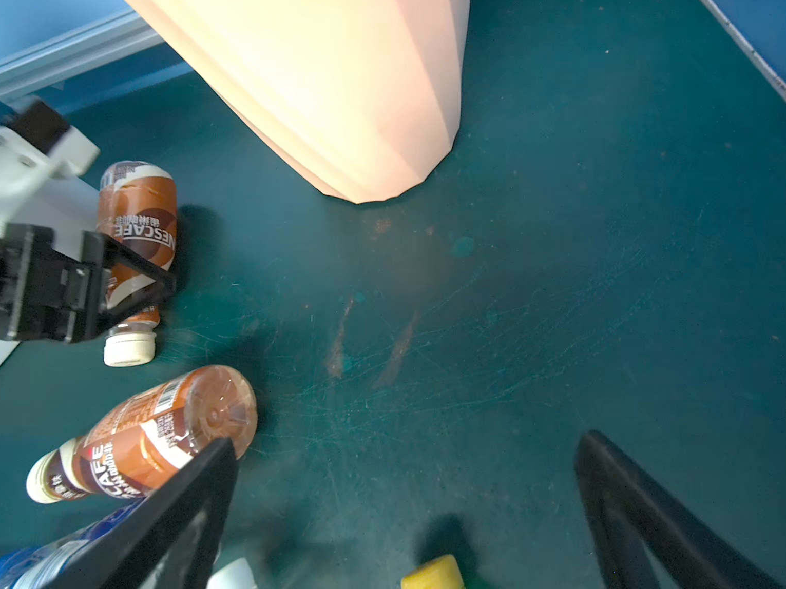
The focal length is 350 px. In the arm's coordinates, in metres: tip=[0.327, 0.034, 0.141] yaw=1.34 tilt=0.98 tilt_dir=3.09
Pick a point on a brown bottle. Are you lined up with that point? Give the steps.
Brown bottle: pixel (163, 425)
Where the gripper would land, going straight down: (444, 457)
Error right in the picture ≈ -0.142 m
Error up in the picture ≈ 0.015 m
Picture right, in the arm's axes = (cos(yaw), sin(yaw)) = (cos(1.34), sin(1.34)) = (0.229, 0.973)
Picture up, in the arm's axes = (-sin(yaw), cos(yaw)) = (-0.973, 0.229)
Move = error right × picture right + error up × picture up = -0.142 × (0.229, 0.973) + 0.015 × (-0.973, 0.229) = (-0.047, -0.135) m
Goal = tip + move = (0.327, 0.034) + (-0.047, -0.135) = (0.280, -0.101) m
Length of the move = √((-0.047)² + (-0.135)²) = 0.143 m
Lined up (within 0.02 m)? 0.143 ≥ 0.02, so no
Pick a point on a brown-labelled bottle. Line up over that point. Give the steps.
Brown-labelled bottle: pixel (136, 211)
Where the gripper would land, going straight down: (444, 457)
Error right in the picture ≈ -0.239 m
Error up in the picture ≈ 0.173 m
Picture right, in the arm's axes = (cos(yaw), sin(yaw)) = (cos(1.34), sin(1.34)) = (0.229, 0.973)
Picture up, in the arm's axes = (-sin(yaw), cos(yaw)) = (-0.973, 0.229)
Move = error right × picture right + error up × picture up = -0.239 × (0.229, 0.973) + 0.173 × (-0.973, 0.229) = (-0.223, -0.193) m
Goal = tip + move = (0.327, 0.034) + (-0.223, -0.193) = (0.104, -0.159) m
Length of the move = √((-0.223)² + (-0.193)²) = 0.295 m
Lined up to begin with (within 0.02 m)? 0.295 ≥ 0.02, so no
